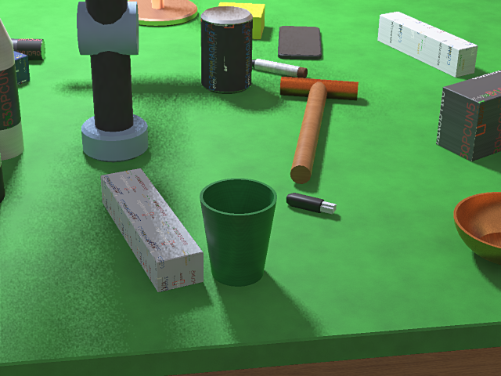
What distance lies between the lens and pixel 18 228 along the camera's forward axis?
1004 millimetres

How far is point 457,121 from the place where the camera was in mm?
1164

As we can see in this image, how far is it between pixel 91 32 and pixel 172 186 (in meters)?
0.201

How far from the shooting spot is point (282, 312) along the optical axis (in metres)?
0.878

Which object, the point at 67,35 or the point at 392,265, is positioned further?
the point at 67,35

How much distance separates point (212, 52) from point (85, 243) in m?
0.435

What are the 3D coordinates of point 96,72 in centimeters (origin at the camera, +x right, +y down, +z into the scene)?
(-18.3, -13.8, 111.1)

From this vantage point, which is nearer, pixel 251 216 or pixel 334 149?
pixel 251 216

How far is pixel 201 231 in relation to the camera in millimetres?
1005

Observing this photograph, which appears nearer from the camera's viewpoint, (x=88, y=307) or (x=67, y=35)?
(x=88, y=307)

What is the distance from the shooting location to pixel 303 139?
3.789 ft

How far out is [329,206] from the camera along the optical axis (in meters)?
1.036

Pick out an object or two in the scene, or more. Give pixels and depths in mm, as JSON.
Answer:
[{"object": "hammer", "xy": [312, 117], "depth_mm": 1215}, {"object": "can", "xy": [226, 49], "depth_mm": 1309}]

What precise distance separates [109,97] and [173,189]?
0.140 m

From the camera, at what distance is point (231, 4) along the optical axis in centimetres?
159.4

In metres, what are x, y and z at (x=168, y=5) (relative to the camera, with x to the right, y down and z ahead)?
(-0.146, -0.325, 1.664)

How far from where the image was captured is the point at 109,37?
1077 millimetres

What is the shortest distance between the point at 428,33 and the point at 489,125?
1.135 feet
